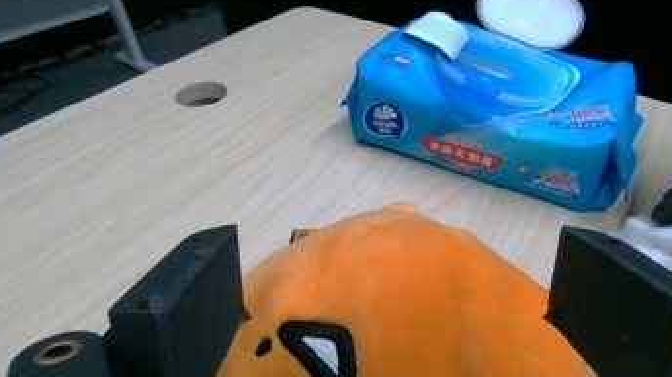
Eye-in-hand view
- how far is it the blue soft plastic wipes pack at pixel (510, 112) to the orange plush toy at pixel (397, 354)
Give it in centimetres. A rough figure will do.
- 21 centimetres
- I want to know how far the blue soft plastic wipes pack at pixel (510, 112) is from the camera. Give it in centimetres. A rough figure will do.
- 28 centimetres
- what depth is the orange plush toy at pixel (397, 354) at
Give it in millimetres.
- 134 millimetres
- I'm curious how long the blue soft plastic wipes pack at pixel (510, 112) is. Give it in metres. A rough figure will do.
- 0.19 metres
